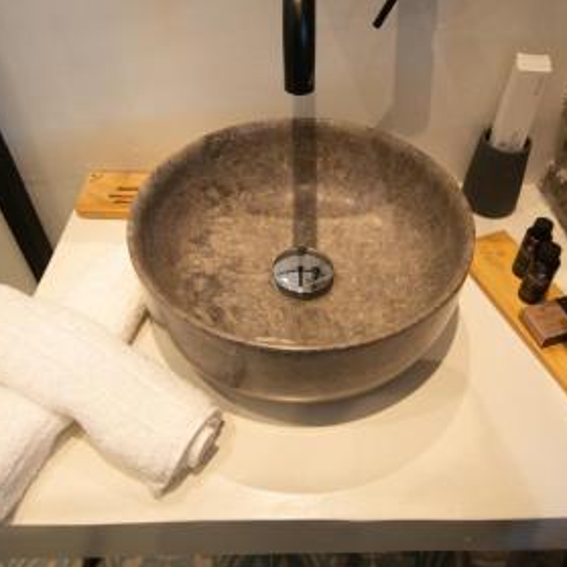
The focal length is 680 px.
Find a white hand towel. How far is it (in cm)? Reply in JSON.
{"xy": [82, 379], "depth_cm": 54.4}
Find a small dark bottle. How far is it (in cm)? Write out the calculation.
Pixel: (539, 273)
Edge pixels: (525, 301), (553, 242)
Span in the image = sqrt((553 - 525)^2 + (301 - 242)^2) = 65 px
Real span ≈ 6.4 cm
Distance = focal length * real span / span in the image = 680 * 6.4 / 65 = 67.0 cm
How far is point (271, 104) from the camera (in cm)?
75.3
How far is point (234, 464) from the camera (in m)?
0.563
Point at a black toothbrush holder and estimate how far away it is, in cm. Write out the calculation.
Pixel: (494, 177)
Edge pixels: (486, 216), (488, 129)
Span in the image = sqrt((488 - 486)^2 + (216 - 129)^2) = 87 px
Real span ≈ 9.7 cm
Distance = focal length * real span / span in the image = 680 * 9.7 / 87 = 75.8 cm
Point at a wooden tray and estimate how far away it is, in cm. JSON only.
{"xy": [563, 358], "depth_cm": 63.8}
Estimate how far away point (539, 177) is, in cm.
83.2
